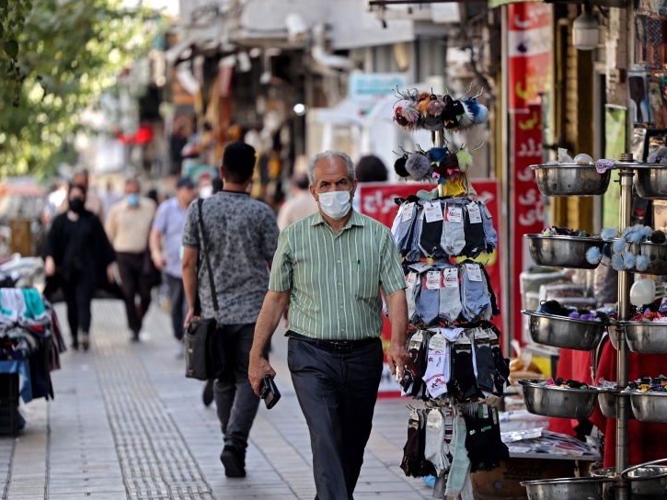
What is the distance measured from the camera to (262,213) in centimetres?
1771

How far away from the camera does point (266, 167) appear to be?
5548 cm

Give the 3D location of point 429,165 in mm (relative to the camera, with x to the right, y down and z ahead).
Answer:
(516, -454, 14881)

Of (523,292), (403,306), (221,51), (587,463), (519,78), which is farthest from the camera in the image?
(221,51)

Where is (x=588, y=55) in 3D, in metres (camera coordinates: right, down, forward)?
(2.24, -1.71, 24.26)

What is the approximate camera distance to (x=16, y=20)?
17.9m

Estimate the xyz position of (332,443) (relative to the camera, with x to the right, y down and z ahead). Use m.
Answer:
(0.00, 0.93, 13.20)

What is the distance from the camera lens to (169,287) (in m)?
30.1

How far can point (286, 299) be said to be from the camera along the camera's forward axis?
45.0ft

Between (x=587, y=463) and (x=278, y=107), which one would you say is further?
(x=278, y=107)

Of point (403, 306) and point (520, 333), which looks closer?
point (403, 306)

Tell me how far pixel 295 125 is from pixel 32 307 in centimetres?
3348

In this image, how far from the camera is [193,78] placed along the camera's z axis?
63.3 metres

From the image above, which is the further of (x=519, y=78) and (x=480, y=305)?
(x=519, y=78)

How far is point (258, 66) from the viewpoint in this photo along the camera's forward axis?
59257 mm

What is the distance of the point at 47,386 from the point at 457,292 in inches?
255

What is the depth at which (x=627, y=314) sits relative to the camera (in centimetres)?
1347

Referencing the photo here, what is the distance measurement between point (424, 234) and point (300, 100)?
38896 mm

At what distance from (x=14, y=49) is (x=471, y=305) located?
3312 millimetres

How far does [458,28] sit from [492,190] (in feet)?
31.8

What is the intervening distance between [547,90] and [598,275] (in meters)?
6.10

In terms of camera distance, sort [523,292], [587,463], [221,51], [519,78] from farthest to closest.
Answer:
[221,51]
[519,78]
[523,292]
[587,463]

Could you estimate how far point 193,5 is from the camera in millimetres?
49980
